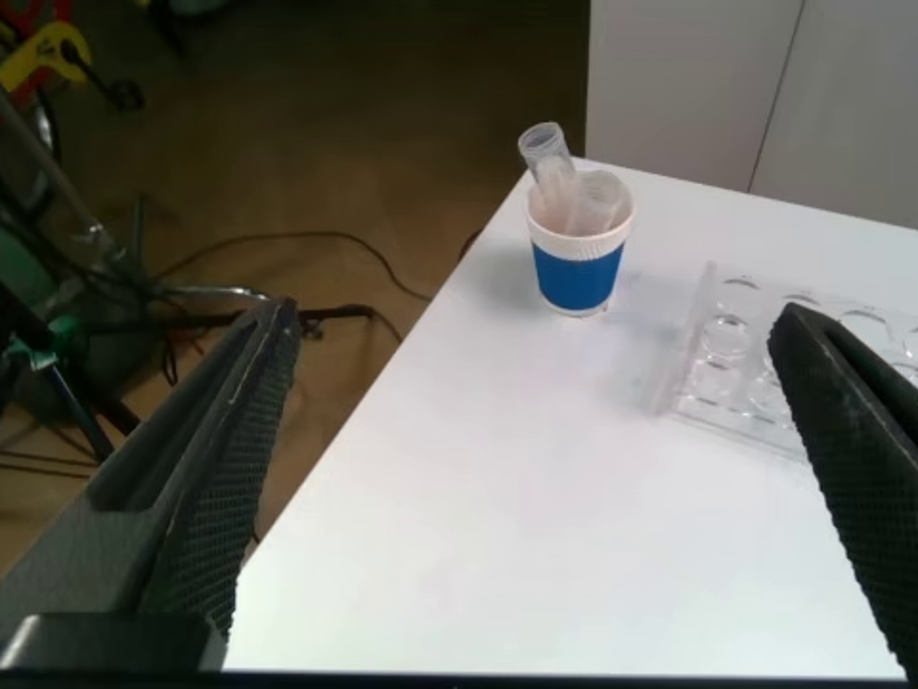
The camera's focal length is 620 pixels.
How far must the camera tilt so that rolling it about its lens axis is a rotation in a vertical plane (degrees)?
52 degrees

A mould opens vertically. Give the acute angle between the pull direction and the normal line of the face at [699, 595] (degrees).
0 degrees

